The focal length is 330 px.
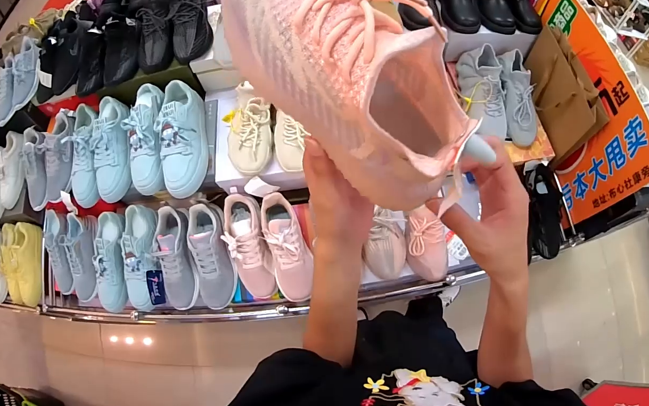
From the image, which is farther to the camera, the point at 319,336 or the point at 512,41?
the point at 512,41

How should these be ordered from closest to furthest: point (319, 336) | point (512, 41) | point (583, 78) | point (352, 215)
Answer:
1. point (352, 215)
2. point (319, 336)
3. point (583, 78)
4. point (512, 41)

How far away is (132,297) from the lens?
664mm

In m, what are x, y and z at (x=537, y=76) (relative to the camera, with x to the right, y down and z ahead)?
(0.552, -0.324, 0.678)

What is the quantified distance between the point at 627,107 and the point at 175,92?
101.6cm

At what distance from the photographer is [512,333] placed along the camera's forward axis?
29.8 cm

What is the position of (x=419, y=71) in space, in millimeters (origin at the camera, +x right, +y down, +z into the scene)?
(64, -89, 203)

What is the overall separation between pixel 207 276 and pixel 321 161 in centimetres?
53.5

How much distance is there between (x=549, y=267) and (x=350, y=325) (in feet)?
5.406

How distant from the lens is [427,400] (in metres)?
0.320

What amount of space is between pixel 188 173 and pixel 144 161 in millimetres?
116

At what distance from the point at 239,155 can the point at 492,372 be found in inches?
22.89

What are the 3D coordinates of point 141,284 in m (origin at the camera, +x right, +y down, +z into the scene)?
(-0.426, 0.195, 0.660)

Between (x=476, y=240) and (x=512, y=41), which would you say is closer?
(x=476, y=240)

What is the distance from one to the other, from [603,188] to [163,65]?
106.7 cm

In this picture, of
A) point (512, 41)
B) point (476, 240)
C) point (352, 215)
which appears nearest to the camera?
point (476, 240)

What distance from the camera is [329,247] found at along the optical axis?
31.4 centimetres

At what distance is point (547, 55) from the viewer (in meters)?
0.620

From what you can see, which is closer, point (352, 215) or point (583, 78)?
point (352, 215)

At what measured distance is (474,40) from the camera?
2.233ft

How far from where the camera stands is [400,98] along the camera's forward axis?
23.0 cm

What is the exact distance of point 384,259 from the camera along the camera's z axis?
0.683m

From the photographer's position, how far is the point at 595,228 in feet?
2.040
